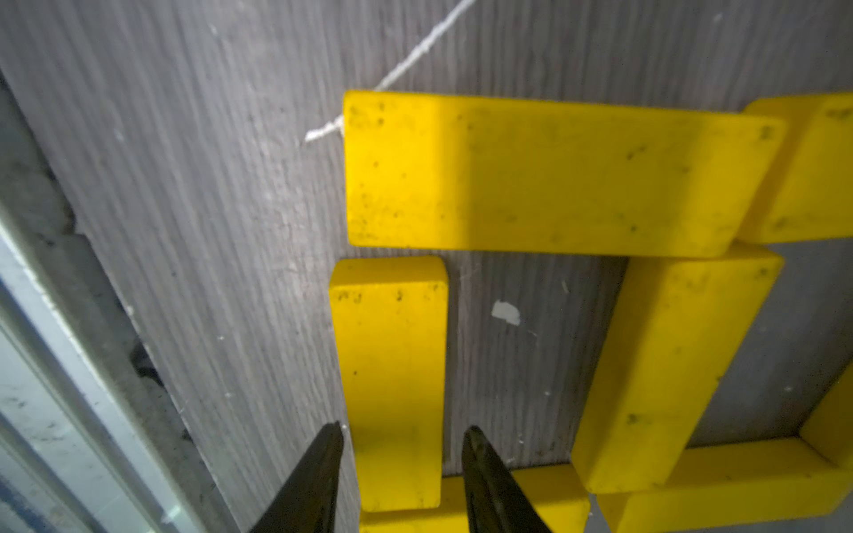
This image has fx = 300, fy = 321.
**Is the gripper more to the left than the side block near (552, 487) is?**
Yes.

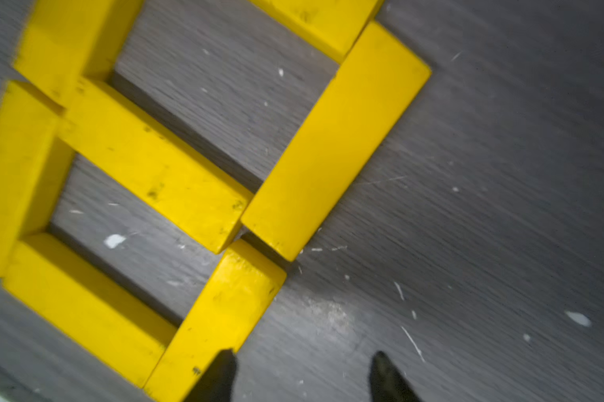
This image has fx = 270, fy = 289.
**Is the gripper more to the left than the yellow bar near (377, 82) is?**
Yes.

